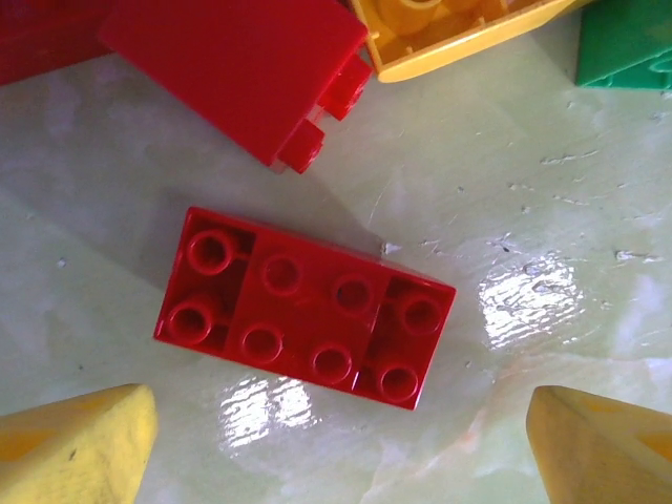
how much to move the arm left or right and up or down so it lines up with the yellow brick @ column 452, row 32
Right by 0.9 inches and up by 2.8 inches
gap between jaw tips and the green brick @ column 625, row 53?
Roughly 3.9 inches
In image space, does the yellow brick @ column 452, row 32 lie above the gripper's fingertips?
Yes
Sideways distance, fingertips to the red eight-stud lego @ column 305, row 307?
Left by 0.3 inches
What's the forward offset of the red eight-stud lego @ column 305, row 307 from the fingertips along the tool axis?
Roughly 0.3 inches
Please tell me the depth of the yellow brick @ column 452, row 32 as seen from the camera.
Roughly 3.4 inches
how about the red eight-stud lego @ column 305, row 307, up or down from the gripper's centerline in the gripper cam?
Up
